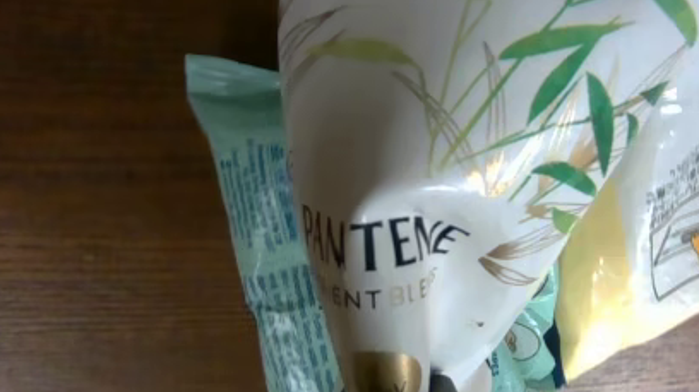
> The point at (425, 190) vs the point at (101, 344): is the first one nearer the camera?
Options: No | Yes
Yes
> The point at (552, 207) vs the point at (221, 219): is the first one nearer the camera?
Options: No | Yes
Yes
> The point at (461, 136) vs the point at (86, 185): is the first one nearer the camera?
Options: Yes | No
Yes
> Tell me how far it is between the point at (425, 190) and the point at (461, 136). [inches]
0.4in.
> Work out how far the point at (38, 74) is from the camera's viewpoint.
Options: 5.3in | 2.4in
5.3in
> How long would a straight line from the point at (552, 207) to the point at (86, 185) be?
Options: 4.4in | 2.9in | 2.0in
4.4in
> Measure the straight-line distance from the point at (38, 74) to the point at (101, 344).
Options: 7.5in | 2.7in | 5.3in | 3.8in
2.7in
